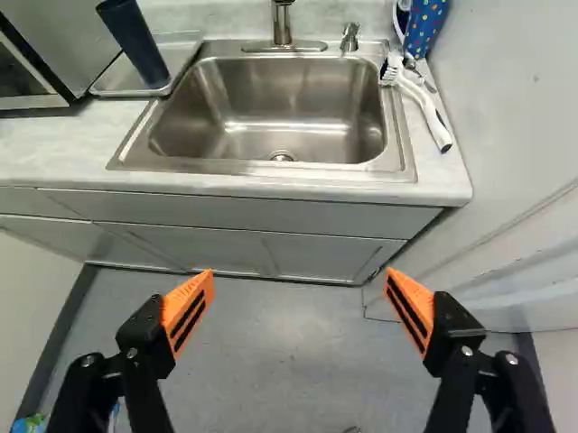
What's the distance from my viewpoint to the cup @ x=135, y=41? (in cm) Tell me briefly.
Roughly 49.1 cm.

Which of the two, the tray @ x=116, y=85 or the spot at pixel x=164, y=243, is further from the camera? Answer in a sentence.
The spot at pixel x=164, y=243 is more distant.

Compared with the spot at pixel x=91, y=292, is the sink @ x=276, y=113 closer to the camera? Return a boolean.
true

